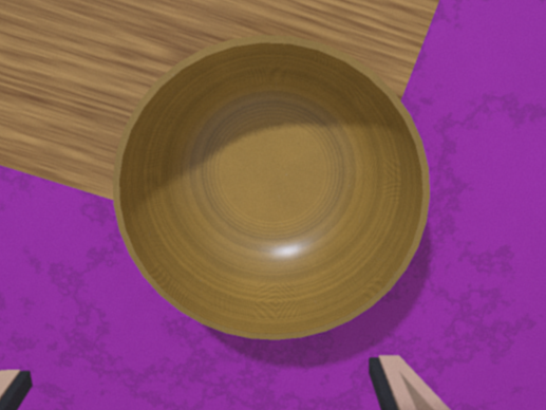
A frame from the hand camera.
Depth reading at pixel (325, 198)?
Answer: Around 11 in.
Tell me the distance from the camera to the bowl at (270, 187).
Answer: Around 11 in.
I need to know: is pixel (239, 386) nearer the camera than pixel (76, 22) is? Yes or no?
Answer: No.
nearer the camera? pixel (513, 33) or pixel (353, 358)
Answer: Pixel (513, 33).
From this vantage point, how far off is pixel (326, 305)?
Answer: Around 11 in.
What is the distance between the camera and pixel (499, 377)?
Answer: Around 13 in.
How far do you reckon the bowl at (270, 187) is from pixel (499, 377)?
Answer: Around 7 in.
